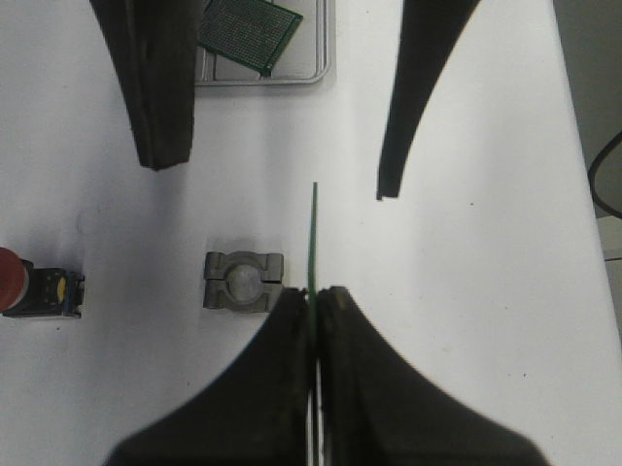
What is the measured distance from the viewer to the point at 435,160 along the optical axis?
34.5cm

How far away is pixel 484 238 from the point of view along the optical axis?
1.071 feet

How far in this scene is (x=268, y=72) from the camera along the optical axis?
0.369 meters

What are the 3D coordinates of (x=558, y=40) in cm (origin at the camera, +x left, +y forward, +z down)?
(-19.1, 37.2, -13.2)

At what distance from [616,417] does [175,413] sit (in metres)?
0.319

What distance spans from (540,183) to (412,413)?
0.313 metres

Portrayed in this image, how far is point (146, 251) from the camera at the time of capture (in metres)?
0.334

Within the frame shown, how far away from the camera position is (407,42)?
0.112 m

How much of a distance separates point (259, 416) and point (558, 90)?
37.0 cm

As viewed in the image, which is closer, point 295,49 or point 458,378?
point 458,378

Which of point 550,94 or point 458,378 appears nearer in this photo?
point 458,378

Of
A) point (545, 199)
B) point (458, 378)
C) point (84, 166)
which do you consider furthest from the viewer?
point (84, 166)

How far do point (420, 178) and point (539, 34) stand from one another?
0.154m

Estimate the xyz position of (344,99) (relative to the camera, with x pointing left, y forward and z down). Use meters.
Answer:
(-0.025, 0.363, -0.085)

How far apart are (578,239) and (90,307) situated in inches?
13.05

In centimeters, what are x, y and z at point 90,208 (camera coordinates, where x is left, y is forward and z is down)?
(15.9, 34.5, -0.2)

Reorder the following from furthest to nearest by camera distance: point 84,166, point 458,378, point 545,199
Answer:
point 84,166 → point 545,199 → point 458,378

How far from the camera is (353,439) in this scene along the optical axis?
68 mm

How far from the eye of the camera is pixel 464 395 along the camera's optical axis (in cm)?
29.8

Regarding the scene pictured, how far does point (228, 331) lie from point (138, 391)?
0.067m

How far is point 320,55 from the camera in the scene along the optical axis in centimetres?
37.3

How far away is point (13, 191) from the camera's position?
0.351m

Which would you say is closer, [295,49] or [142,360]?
[142,360]
